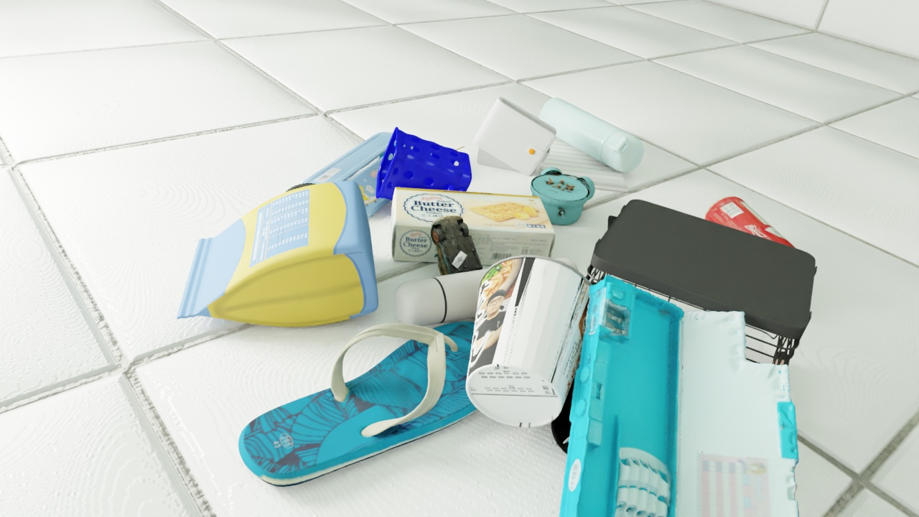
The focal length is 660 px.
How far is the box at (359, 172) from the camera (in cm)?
99.7
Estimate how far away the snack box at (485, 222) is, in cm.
87.9
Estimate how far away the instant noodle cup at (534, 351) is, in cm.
61.8
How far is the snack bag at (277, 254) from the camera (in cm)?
74.3
